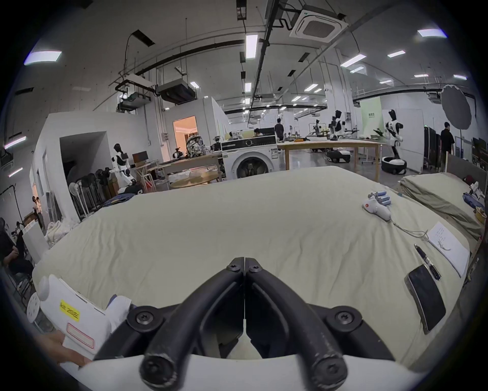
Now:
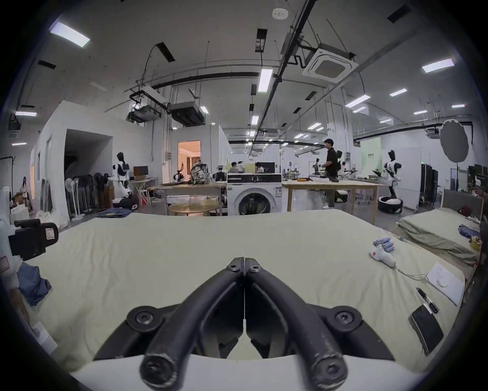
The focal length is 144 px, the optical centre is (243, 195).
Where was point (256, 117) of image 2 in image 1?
[249, 84]
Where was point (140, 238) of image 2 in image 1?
[142, 213]
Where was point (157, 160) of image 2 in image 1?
[155, 143]
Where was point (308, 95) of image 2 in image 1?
[300, 57]
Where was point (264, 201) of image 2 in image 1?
[262, 165]
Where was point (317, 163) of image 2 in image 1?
[317, 125]
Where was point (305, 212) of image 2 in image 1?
[300, 170]
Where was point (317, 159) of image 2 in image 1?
[317, 121]
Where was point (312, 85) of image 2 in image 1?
[303, 47]
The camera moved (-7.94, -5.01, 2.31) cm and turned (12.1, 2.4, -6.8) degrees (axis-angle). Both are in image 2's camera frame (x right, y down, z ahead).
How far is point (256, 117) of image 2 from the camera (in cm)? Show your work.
Match in image 1: (249, 84)
Lens distortion: too large to triangulate
Estimated depth ≈ 658.8 cm
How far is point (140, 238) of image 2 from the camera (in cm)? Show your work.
Match in image 1: (142, 213)
Lens distortion: too large to triangulate
Estimated depth ≈ 58.7 cm
